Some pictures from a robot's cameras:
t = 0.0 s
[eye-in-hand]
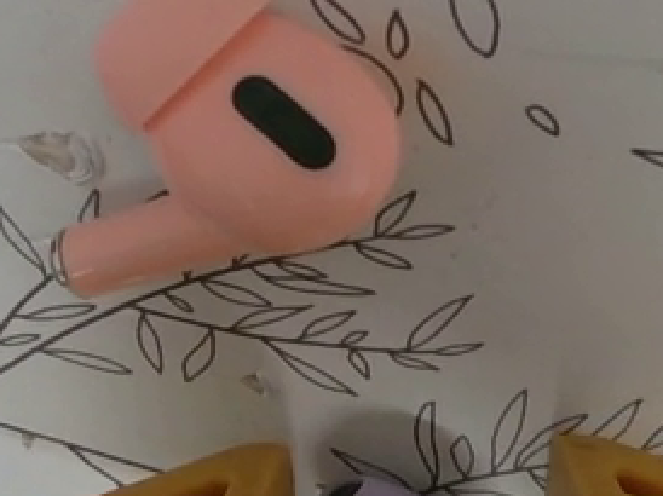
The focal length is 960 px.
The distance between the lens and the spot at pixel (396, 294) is 0.08 meters.
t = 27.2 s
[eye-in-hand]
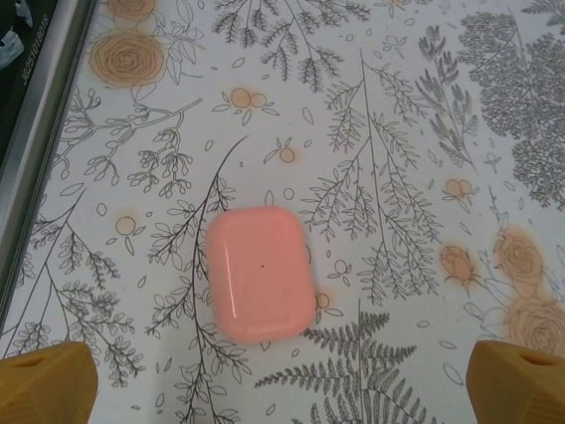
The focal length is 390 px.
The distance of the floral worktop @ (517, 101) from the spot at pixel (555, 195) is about 0.07 meters.
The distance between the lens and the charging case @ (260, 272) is 0.17 meters.
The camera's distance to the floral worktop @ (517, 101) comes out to 0.26 meters.
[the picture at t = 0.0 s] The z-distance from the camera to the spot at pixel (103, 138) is 0.08 meters.
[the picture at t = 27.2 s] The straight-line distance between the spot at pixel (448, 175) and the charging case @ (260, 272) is 0.13 meters.
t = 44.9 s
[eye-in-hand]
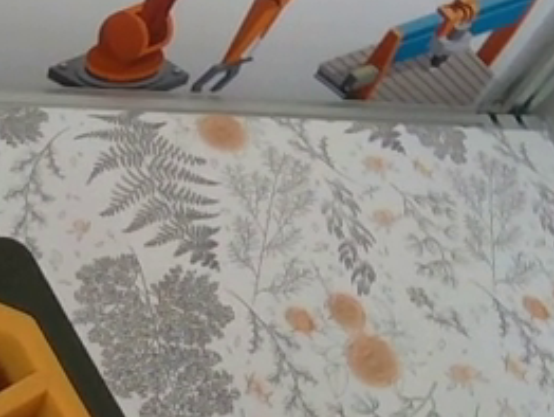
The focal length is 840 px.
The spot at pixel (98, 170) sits 0.60 meters from the camera.
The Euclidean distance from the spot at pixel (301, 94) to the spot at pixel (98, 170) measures 0.28 meters.
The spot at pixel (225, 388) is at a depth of 0.52 meters.
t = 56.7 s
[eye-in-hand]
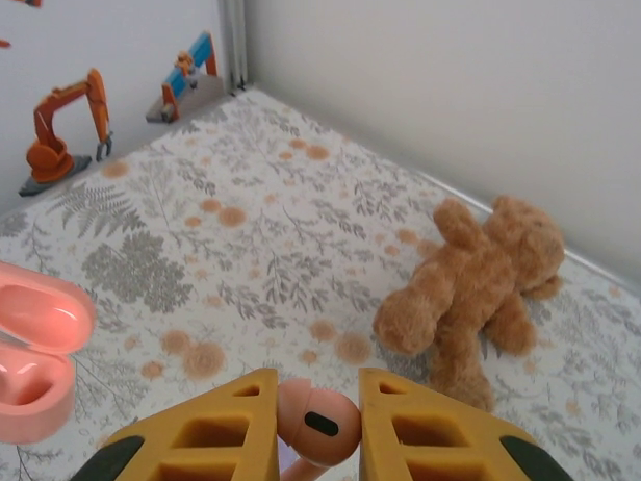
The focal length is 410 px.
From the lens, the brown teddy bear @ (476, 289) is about 0.47 meters away.
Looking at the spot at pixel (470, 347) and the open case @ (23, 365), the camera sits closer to the open case @ (23, 365).
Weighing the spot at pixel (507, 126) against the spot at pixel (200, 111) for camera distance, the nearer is the spot at pixel (507, 126).
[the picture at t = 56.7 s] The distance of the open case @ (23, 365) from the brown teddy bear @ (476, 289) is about 0.43 meters.
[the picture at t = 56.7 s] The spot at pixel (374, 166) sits 0.70 meters from the camera.
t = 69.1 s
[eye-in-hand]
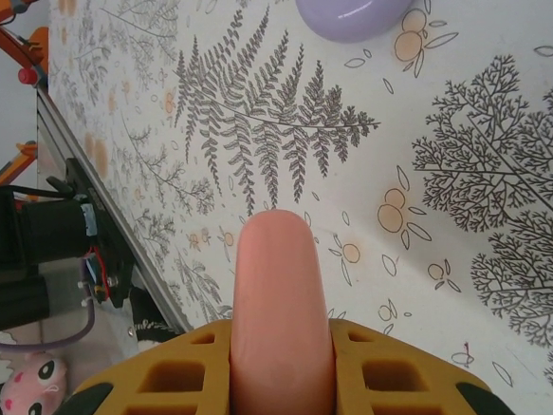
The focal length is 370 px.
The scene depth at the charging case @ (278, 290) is 0.08 meters.
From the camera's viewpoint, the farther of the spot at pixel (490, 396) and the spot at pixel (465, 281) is the spot at pixel (465, 281).
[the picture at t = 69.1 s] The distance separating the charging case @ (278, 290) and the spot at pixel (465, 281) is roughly 0.07 meters.
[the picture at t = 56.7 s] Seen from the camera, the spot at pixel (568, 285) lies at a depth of 0.57 meters.
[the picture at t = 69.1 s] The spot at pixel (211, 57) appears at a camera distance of 0.21 meters.
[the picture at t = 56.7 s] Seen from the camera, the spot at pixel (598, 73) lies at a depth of 0.49 meters.
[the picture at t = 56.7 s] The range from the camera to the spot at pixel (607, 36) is 0.47 meters.
